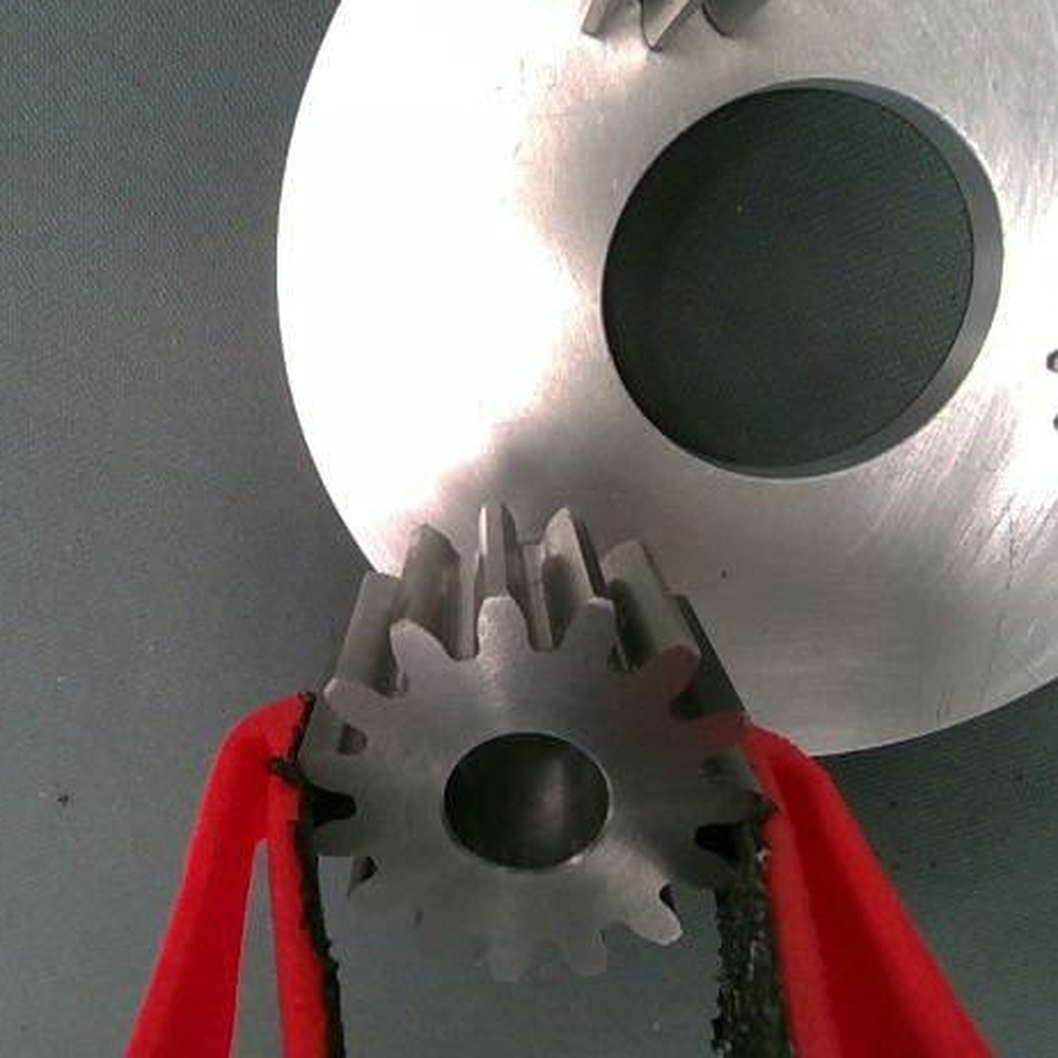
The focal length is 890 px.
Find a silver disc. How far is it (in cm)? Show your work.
Position in the image: (891, 594)
Opposite edges: (287, 354), (1049, 354)
Apparent span = 1049 − 287 = 762 px
True span ≈ 9.9 cm
Depth = focal length × true span ÷ apparent span = 890 × 9.9 ÷ 762 = 11.6 cm
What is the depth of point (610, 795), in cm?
8.0
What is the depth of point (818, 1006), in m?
0.067
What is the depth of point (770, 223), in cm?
11.8
